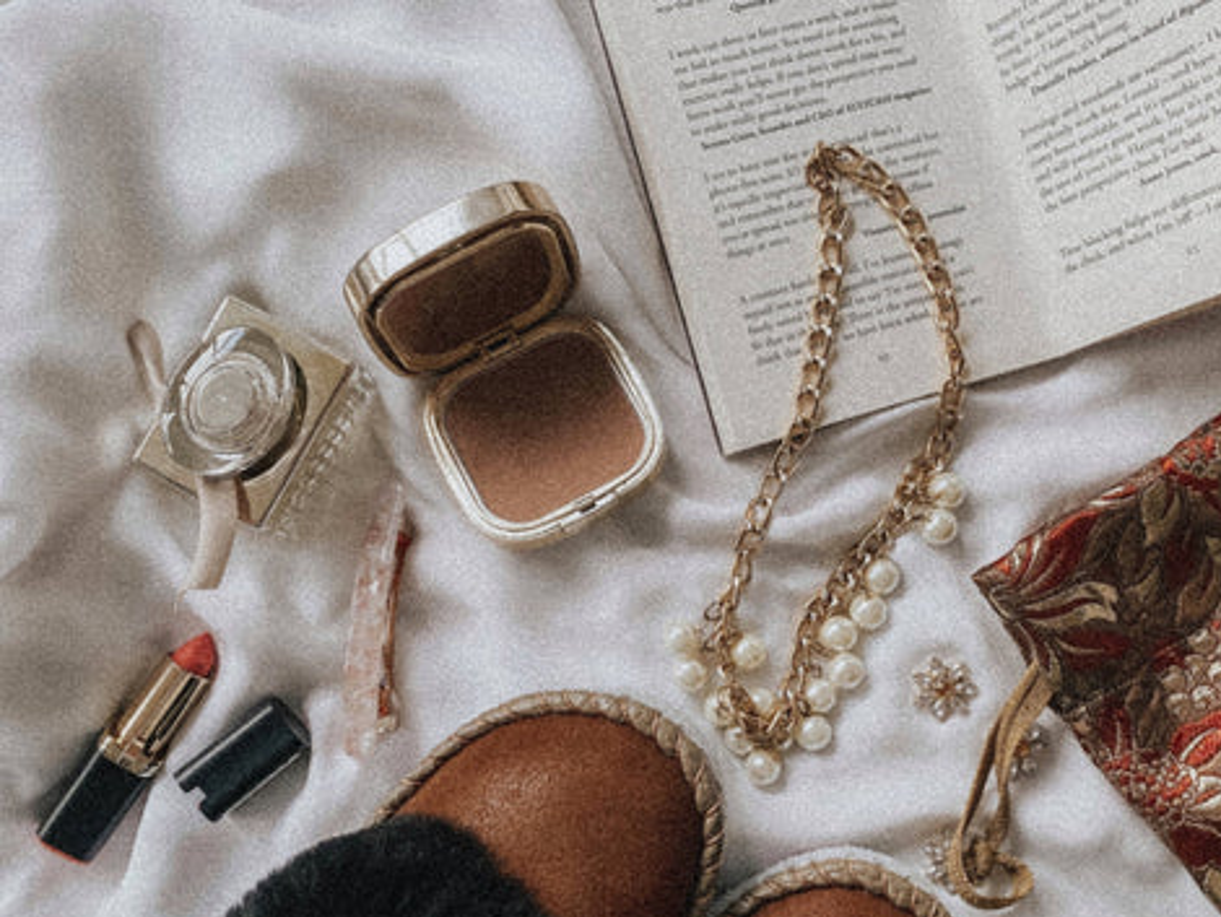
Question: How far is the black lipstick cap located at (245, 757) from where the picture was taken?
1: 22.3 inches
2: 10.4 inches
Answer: 1

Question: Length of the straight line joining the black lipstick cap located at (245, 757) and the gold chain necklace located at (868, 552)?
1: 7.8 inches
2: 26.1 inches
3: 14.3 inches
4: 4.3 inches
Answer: 1

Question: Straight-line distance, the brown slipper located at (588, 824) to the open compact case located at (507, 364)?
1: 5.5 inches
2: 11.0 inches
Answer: 1

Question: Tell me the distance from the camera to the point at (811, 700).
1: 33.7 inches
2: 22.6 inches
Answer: 2

